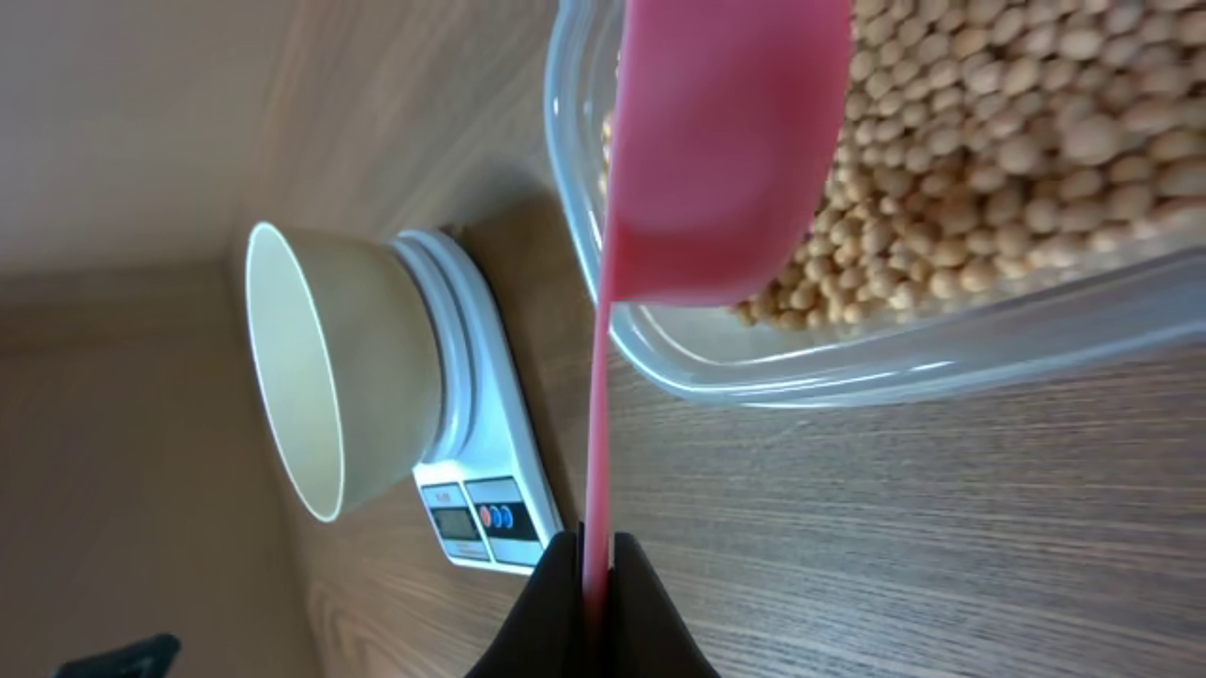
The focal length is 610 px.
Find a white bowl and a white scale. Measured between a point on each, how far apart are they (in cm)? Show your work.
White bowl: pixel (345, 355), depth ≈ 27.7 cm
White scale: pixel (479, 471), depth ≈ 35.9 cm
Difference across the image ≈ 8.4 cm
Depth difference = 35.9 - 27.7 = 8.2 cm
Distance = √(difference across the image² + depth difference²) = √(8.4² + 8.2²) = 11.7 cm
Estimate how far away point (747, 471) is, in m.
0.233
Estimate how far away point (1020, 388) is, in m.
0.158
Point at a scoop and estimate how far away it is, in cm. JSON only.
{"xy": [730, 96], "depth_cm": 9.5}
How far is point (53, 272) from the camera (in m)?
0.888
